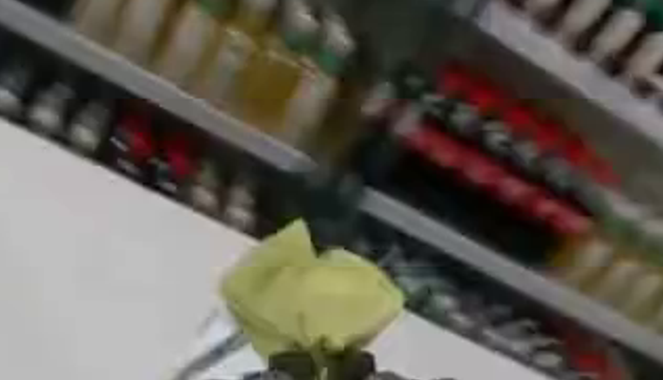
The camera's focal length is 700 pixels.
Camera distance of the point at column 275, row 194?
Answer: Somewhere near 121.5 centimetres.
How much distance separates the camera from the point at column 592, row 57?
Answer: About 123.2 centimetres from the camera.
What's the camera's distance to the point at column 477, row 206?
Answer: About 130.0 centimetres.
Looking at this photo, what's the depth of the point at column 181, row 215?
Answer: Roughly 60.2 centimetres.
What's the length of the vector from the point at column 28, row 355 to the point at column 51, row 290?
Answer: The distance is about 6.2 centimetres.
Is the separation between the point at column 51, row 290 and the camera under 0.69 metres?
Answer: Yes.
